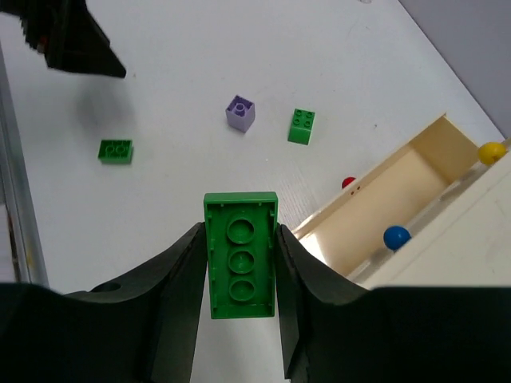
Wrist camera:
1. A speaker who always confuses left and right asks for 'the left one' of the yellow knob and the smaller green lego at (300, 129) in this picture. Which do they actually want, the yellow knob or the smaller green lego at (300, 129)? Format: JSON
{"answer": "the yellow knob"}
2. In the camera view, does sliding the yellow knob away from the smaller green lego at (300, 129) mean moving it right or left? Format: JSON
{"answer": "right"}
